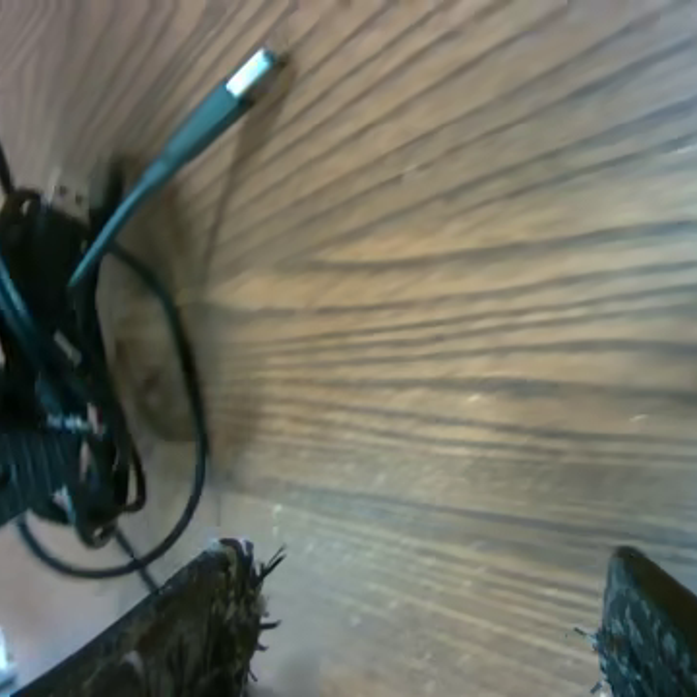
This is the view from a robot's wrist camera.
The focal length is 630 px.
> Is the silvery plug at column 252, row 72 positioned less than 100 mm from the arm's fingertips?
No.
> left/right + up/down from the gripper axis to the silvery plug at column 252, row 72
Left by 53 mm, then up by 68 mm.
